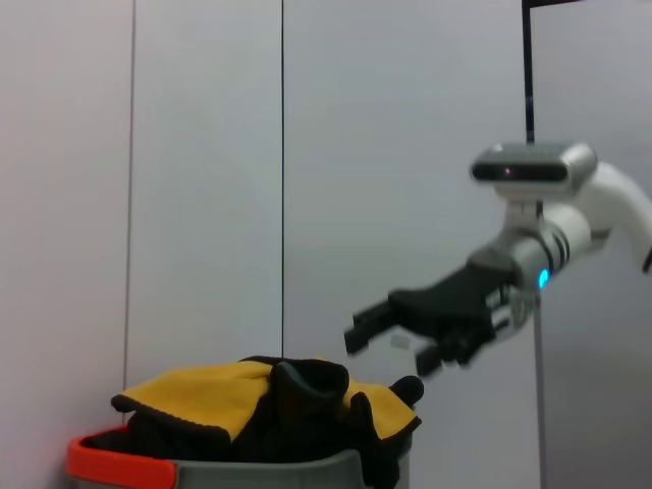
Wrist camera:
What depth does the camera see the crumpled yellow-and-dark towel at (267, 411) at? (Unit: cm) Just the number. 57.3
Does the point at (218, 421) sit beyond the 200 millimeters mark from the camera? yes
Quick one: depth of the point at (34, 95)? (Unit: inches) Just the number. 21.5
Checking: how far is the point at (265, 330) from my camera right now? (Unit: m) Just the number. 0.940
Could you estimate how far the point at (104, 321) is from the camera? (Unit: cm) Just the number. 61.8
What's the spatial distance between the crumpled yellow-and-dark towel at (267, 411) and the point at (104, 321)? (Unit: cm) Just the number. 18.7
